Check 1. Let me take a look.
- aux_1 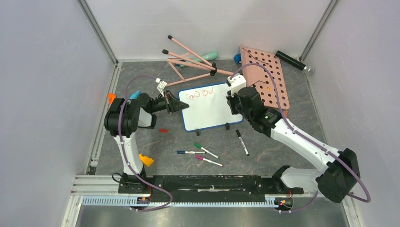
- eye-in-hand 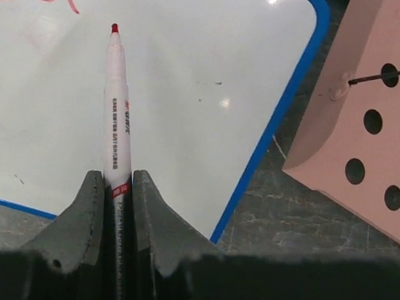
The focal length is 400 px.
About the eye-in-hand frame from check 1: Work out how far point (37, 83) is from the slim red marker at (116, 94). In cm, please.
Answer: about 11.1 cm
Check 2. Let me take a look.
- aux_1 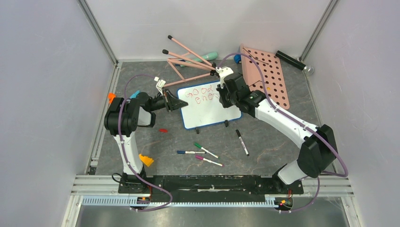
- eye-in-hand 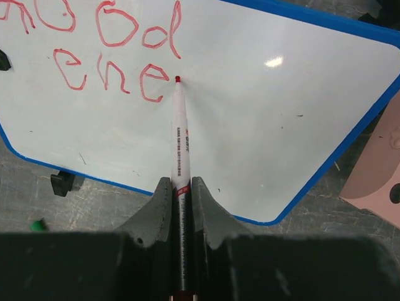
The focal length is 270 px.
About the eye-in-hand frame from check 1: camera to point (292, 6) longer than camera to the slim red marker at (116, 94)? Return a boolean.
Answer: true
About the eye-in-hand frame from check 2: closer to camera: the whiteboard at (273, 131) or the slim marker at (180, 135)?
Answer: the slim marker
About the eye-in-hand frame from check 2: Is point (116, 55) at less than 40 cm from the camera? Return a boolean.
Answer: true
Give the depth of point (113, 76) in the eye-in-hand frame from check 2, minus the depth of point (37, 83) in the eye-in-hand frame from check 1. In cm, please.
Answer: -5.5 cm
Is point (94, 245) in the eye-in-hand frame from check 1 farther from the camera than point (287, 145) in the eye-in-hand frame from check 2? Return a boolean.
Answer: false
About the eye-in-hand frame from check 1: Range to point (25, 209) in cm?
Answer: about 29.7 cm
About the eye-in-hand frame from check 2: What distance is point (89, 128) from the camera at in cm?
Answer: about 22.5 cm
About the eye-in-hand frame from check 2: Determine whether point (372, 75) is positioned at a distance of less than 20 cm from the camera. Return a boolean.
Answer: true
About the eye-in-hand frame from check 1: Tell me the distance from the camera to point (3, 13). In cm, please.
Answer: about 21.0 cm
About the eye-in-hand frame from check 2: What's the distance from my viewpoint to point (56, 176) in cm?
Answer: about 27.6 cm
